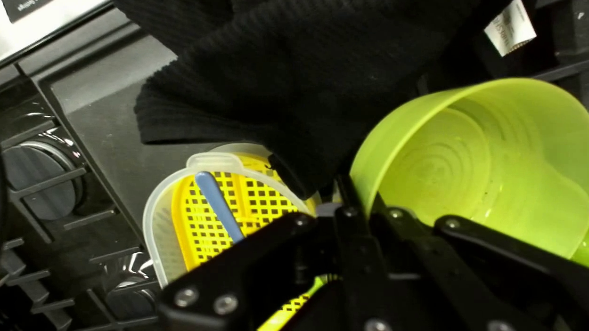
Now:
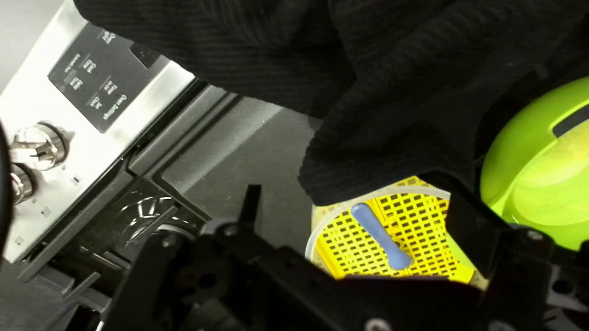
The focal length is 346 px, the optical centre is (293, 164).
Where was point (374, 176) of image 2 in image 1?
[193, 125]
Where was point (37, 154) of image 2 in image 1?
out of view
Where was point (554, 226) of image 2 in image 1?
hidden
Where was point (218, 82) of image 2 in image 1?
[120, 4]
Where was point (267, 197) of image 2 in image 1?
[147, 150]
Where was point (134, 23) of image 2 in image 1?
out of view
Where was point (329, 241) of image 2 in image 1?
[190, 217]
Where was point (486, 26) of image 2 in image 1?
[336, 13]
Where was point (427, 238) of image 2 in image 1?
hidden
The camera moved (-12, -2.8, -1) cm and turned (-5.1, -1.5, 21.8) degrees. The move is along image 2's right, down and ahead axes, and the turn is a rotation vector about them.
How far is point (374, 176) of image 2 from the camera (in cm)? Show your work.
In image 1: (193, 125)
Lens distortion: small
Corrected for the turn = (193, 125) rotated by (5.1, 1.5, -21.8) degrees = (189, 133)
Parallax in x = 189 - 374 = -185 px
Pixels from centre = 189 - 293 = -104 px
Depth = (focal length * move right - pixels from centre * move ahead) / parallax = (346 * (-12) - (-104) * (-1)) / (-185) = (-4152 - 104) / (-185) = -4256 / (-185) = 23.0 cm
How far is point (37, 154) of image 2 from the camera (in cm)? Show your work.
In image 1: out of view, so can't triangulate
Estimated depth ≈ 35.2 cm
